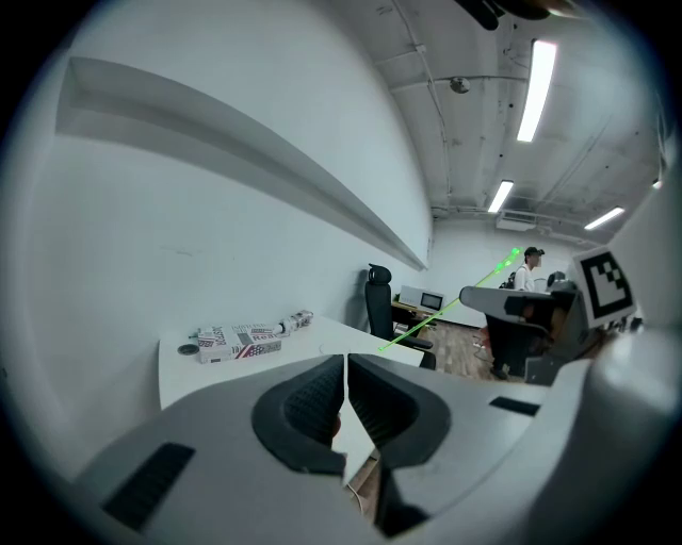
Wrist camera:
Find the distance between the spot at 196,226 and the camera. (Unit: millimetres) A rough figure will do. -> The camera is 420 millimeters from the spot at 196,226.
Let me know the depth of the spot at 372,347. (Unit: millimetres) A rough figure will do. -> It's 646 millimeters away.
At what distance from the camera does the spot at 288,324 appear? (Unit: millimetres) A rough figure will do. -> Its depth is about 644 millimeters.
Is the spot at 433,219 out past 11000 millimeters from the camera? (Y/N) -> N
